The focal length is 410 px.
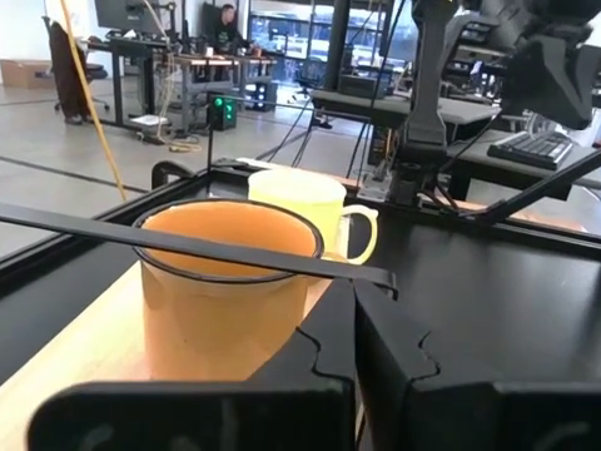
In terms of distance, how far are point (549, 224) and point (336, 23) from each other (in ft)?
2.526

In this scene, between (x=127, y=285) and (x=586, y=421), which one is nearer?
(x=586, y=421)

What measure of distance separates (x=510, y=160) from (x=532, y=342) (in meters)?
0.661

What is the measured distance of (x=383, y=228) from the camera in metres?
0.656

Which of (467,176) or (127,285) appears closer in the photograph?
(127,285)

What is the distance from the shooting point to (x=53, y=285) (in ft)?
1.366

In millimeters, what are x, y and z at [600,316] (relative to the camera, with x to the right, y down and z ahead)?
(366, 111, 476)

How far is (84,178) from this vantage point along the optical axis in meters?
3.172

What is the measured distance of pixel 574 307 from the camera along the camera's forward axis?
19.22 inches

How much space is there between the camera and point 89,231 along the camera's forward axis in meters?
0.140

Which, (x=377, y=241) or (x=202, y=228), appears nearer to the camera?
(x=202, y=228)

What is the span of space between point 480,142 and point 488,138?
0.219 feet

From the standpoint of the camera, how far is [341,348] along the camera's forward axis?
6.7cm

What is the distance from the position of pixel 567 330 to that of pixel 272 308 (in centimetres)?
39.7

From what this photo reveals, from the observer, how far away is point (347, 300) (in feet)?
0.295

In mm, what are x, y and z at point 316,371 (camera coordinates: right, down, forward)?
(2, 22, 60)

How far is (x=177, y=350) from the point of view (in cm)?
23.0

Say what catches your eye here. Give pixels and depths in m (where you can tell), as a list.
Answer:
- yellow mug [302, 206]
- orange-brown mug [224, 288]: 0.204 m
